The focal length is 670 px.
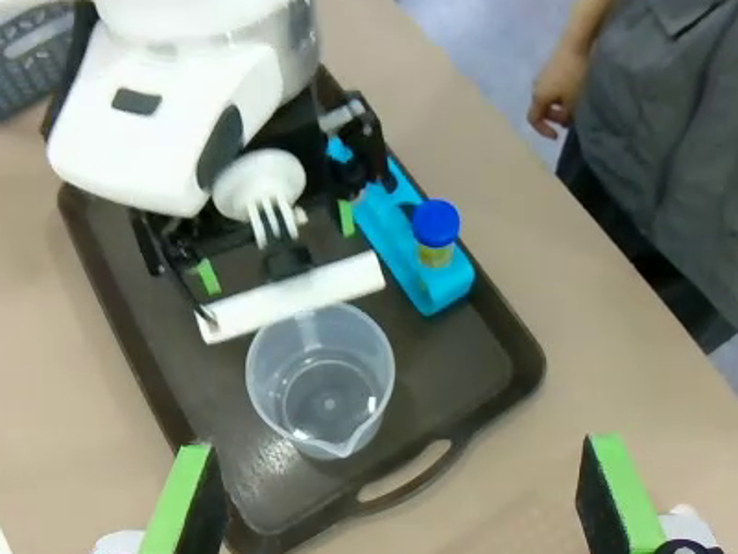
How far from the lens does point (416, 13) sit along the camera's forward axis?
1.909 meters

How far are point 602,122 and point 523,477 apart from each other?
1.167 feet

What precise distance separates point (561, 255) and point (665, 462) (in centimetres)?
20.3

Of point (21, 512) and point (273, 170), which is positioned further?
point (21, 512)

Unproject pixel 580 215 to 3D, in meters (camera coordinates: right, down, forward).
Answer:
(0.195, -0.057, 0.597)

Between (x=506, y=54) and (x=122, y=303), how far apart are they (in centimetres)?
157.4

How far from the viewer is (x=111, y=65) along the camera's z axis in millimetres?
230

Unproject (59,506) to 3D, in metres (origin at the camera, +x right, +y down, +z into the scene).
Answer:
(-0.258, 0.191, 0.497)

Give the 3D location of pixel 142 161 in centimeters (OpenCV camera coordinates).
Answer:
(-8.0, -4.0, 22.5)

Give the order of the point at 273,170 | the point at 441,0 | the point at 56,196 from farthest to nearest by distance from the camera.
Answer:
the point at 441,0 > the point at 56,196 > the point at 273,170

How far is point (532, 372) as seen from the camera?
1.698 ft

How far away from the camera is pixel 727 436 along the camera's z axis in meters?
0.511

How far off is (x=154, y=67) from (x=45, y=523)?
430 mm

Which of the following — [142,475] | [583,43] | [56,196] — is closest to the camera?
[142,475]

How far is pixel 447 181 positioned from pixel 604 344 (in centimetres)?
20.4

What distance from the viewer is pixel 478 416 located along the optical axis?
1.691ft

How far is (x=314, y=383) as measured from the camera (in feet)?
1.745

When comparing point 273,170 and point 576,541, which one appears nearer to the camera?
point 273,170

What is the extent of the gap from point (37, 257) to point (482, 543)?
1.542ft

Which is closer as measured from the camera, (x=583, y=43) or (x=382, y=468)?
(x=382, y=468)

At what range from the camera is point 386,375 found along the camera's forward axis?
0.440 m

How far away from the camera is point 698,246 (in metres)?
0.572

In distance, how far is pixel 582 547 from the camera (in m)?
0.481
